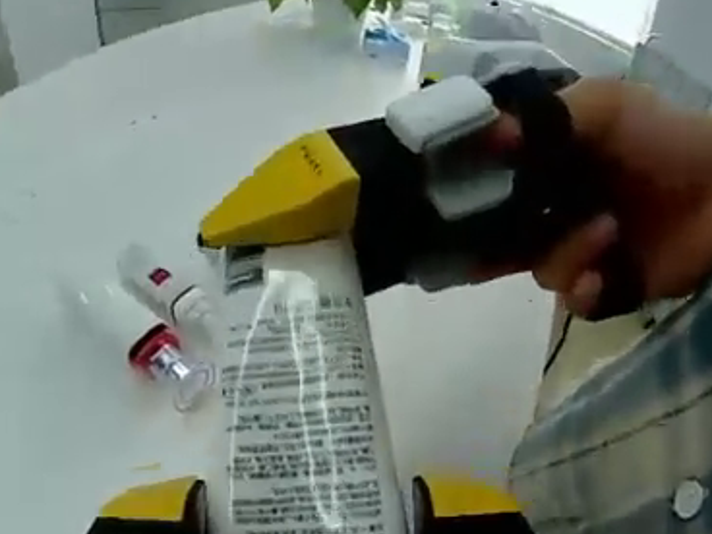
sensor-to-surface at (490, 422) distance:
28.2 cm
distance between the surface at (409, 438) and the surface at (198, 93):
62.7 cm
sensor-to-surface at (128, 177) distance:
43.3 cm
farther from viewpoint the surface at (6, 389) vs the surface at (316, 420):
the surface at (6, 389)
